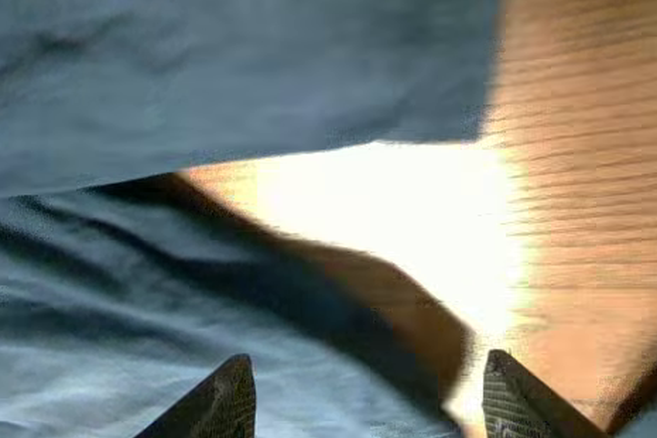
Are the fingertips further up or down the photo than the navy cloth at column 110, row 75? Down.
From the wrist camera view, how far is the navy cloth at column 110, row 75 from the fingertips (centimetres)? Approx. 15.1 cm.
